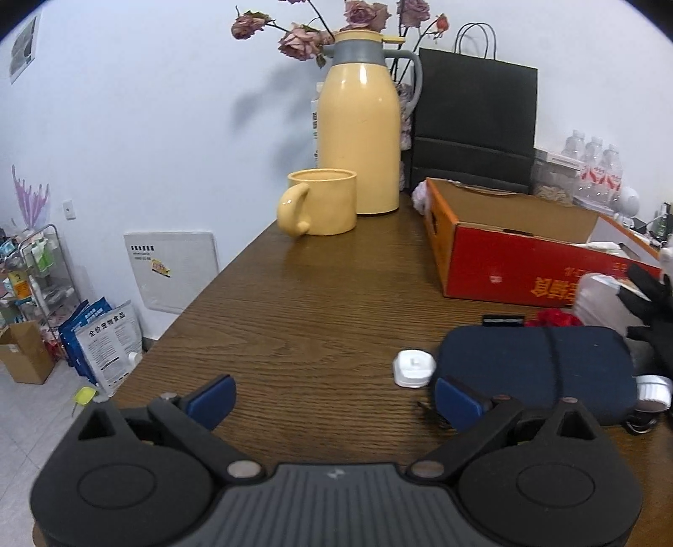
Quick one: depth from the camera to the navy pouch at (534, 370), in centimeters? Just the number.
15
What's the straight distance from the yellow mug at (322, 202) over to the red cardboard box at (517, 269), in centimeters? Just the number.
25
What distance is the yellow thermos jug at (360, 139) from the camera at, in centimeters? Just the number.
42
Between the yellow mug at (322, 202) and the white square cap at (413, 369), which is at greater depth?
yellow mug
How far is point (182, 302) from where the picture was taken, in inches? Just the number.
41
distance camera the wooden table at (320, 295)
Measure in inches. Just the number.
11
